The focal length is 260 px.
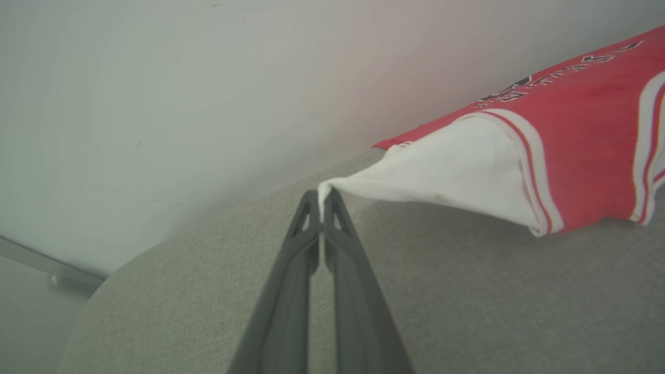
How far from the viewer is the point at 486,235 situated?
181mm

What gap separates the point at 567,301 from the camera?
0.140 meters

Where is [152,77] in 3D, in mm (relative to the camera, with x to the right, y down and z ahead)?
(-241, -137, 333)

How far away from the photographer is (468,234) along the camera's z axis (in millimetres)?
185

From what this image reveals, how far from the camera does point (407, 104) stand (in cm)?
40.6

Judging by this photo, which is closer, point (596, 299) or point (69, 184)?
point (596, 299)

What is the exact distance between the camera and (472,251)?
176 millimetres

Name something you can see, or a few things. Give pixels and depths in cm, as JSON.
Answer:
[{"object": "plain pale wall", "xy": [208, 78], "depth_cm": 34.8}]

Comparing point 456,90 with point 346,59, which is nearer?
point 346,59

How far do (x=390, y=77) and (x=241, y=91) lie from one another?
21.9 centimetres

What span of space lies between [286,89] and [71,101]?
0.954 feet

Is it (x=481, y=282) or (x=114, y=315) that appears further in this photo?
(x=114, y=315)

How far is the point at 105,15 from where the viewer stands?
279 mm

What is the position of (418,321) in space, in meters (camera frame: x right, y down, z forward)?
(0.055, 0.091, 0.158)

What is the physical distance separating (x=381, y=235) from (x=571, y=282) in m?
0.122

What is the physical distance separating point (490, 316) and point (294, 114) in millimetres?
338

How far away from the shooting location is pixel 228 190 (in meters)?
0.444

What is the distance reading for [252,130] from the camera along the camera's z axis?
15.50 inches
